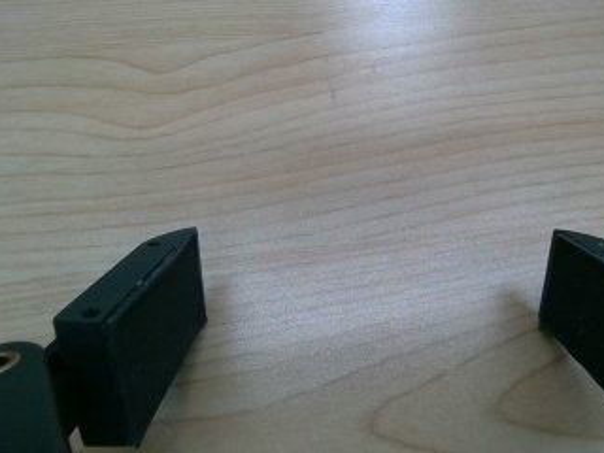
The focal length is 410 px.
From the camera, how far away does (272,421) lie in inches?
3.70

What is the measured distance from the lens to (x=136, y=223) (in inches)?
4.71

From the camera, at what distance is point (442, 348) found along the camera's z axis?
9.8cm

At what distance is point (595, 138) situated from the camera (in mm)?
121

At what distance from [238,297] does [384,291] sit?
0.038 m

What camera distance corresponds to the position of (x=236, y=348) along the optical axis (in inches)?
4.02

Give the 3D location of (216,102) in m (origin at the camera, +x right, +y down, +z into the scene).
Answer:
(-0.028, -0.041, 0.137)

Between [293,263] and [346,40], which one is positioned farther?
[346,40]

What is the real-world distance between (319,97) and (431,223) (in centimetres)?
5.7

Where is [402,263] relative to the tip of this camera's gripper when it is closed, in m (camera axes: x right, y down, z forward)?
(0.008, 0.002, -0.004)

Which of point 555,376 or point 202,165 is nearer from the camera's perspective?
point 555,376

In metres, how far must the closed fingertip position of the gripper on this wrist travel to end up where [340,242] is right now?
0.009

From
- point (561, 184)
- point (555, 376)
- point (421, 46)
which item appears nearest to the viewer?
point (555, 376)

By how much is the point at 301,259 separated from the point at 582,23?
0.140 m

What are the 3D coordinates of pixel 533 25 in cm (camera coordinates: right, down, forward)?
(8.7, -7.5, 14.6)

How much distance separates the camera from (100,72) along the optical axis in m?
0.147

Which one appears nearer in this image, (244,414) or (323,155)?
(244,414)

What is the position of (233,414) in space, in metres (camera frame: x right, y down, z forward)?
(-0.016, 0.043, 0.095)

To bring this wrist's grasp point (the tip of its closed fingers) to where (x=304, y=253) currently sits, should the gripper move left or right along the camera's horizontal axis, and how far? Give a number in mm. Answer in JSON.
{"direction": "left", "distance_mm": 18}

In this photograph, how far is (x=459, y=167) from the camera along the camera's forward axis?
0.395 ft

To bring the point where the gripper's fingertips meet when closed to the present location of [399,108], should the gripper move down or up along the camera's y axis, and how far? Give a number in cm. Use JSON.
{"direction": "up", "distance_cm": 4.6}

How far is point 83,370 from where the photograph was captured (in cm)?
6.3

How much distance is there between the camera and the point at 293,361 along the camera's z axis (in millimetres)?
100

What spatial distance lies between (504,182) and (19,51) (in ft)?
0.564

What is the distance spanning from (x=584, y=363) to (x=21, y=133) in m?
0.166

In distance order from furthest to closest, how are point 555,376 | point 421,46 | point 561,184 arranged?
point 421,46 > point 561,184 > point 555,376

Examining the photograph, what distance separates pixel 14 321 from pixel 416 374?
0.102 m
